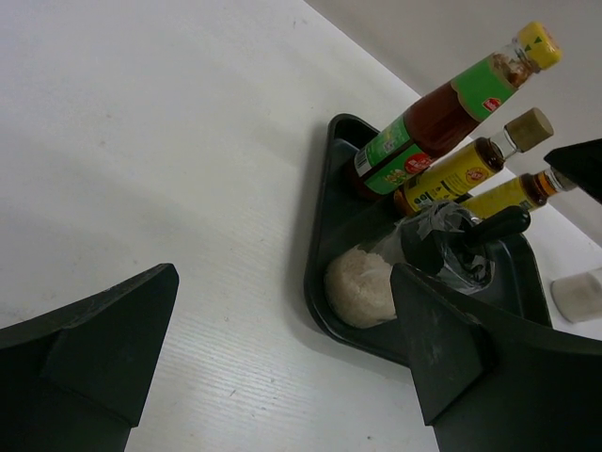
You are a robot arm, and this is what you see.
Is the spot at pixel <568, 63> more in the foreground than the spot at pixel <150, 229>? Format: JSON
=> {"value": false}
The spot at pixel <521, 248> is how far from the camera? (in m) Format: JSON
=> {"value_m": 0.490}
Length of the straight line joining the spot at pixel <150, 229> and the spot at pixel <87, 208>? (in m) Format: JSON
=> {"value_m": 0.039}
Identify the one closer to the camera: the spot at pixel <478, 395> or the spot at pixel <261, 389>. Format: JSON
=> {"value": "spot at pixel <478, 395>"}
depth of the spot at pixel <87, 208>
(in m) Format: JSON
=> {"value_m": 0.224}
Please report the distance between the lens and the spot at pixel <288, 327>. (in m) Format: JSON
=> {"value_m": 0.266}
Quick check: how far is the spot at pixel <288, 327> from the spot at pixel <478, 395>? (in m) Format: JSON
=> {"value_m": 0.194}
